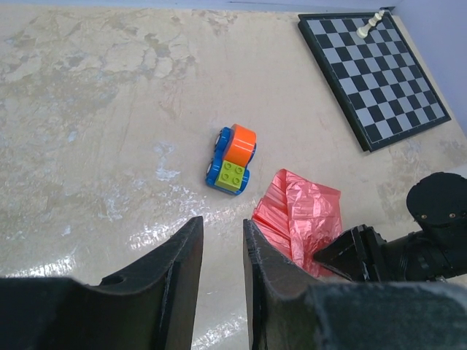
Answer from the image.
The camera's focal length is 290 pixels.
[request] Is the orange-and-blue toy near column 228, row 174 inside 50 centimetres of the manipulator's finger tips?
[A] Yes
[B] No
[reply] A
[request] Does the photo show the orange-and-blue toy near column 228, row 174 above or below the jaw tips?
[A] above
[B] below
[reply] A
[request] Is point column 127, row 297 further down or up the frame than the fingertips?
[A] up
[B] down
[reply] B
